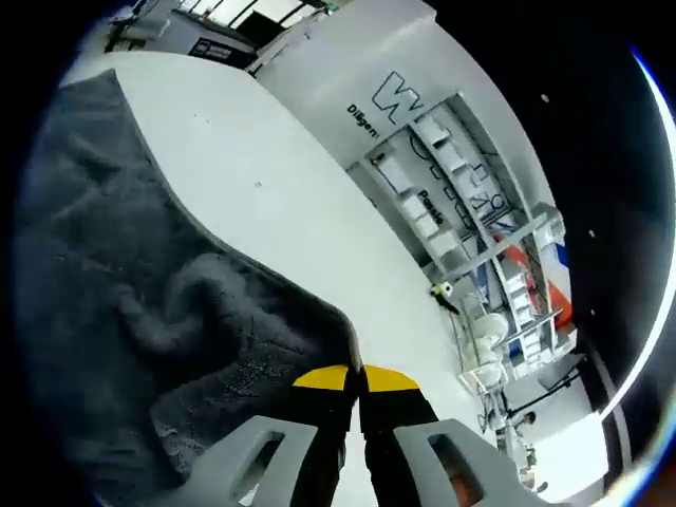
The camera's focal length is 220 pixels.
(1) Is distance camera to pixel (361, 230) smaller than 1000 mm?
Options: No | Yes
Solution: Yes
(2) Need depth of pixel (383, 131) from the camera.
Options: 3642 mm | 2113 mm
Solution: 2113 mm
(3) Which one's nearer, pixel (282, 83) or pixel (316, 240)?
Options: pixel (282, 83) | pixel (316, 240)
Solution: pixel (316, 240)
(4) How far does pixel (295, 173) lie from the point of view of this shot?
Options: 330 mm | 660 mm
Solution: 660 mm
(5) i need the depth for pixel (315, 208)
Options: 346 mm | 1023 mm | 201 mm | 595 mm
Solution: 595 mm
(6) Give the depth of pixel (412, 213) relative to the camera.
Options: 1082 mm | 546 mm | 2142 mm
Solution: 2142 mm
